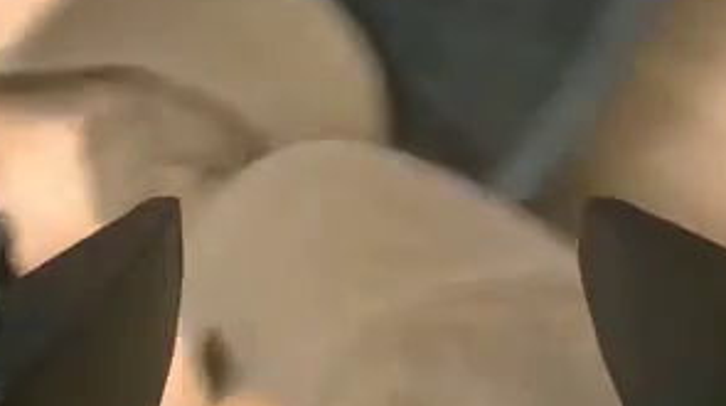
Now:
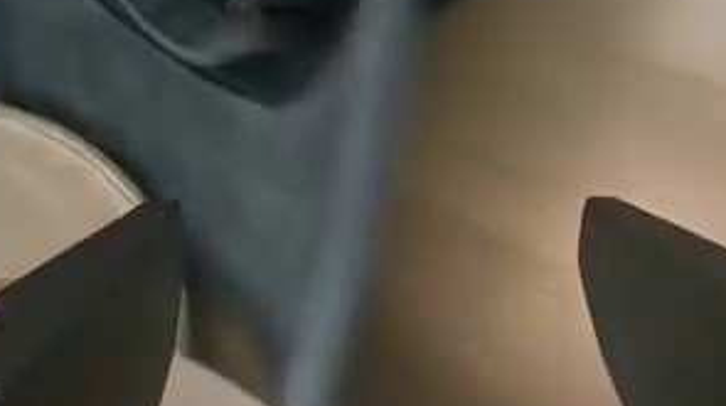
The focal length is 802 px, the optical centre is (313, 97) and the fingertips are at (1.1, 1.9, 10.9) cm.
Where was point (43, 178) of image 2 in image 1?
[274, 11]
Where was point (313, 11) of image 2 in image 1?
out of view
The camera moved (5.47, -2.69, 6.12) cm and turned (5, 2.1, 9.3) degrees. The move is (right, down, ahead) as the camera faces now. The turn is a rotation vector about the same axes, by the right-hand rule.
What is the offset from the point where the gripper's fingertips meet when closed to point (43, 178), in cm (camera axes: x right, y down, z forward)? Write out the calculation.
Same point in image 1: (274, 11)
Lens distortion: small
Corrected for the turn = (274, 11) rotated by (-5, -2.1, -9.3) degrees = (237, 91)
Disparity in x = 237 - 43 = 194 px
Pixels from centre = 237 - 313 = -76 px
Depth = (focal length * move right - pixels from centre * move ahead) / disparity = (802 * 5.47 - (-76) * 6.12) / 194 = (4386.94 - (-465.12)) / 194 = 4852.06 / 194 = 25.0 cm
Right of the camera = (x - centre x) * depth / focal length = (43 - 313) * 25.0 / 802 = -8.4 cm
Down from the camera = (y - centre y) * depth / focal length = (178 - 97) * 25.0 / 802 = 2.5 cm
Offset = (right, down, depth) - fingertips = (-8.4, 2.5, 25.0) - (1.1, 1.9, 10.9) = (-9.5, 0.6, 14.1) cm
Between the fingers? no
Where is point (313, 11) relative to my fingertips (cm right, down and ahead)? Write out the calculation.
Same point in image 1: out of view, so can't triangulate
Depth: about 16.9 cm
Right of the camera = (x - centre x) * depth / focal length = (313 - 313) * 16.9 / 802 = 0.0 cm
Down from the camera = (y - centre y) * depth / focal length = (11 - 97) * 16.9 / 802 = -1.8 cm
Offset = (right, down, depth) - fingertips = (0.0, -1.8, 16.9) - (1.1, 1.9, 10.9) = (-1.1, -3.7, 6.0) cm
Between the fingers? no
